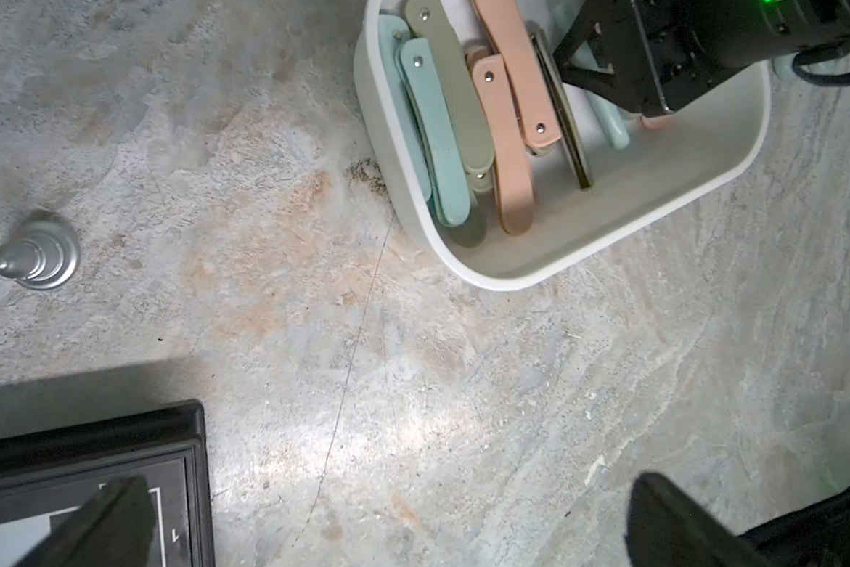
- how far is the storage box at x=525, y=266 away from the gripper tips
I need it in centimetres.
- 16.9 cm
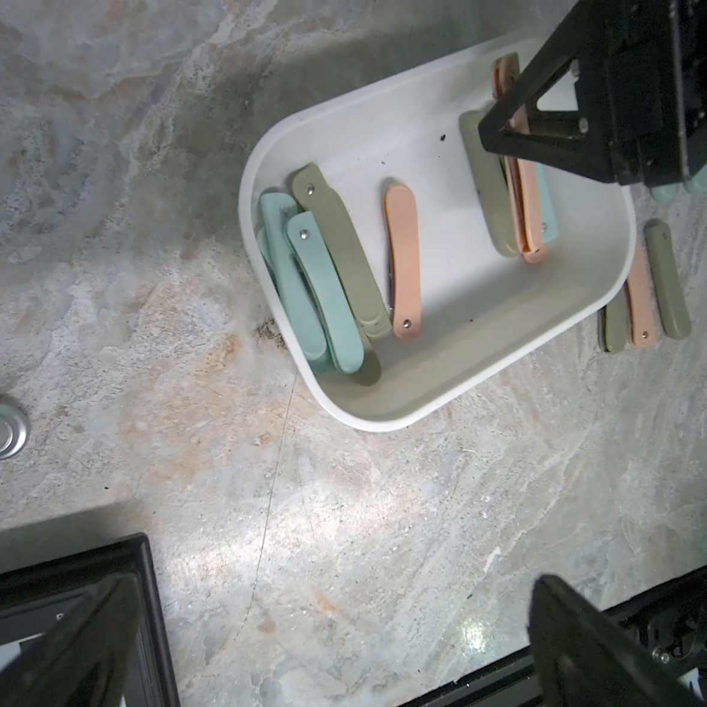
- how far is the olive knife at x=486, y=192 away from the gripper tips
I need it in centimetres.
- 28.4 cm
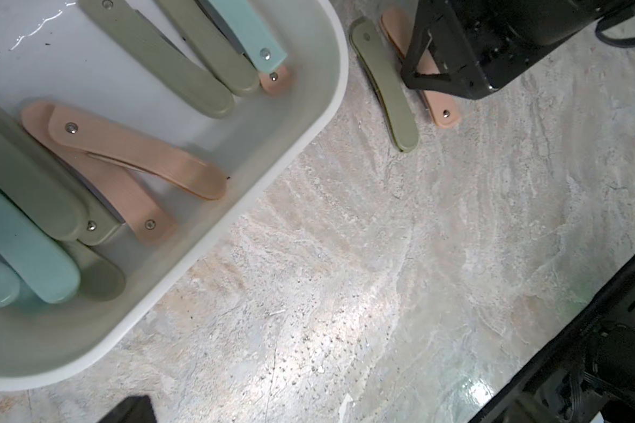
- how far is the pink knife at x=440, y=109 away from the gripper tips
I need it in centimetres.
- 26.8 cm
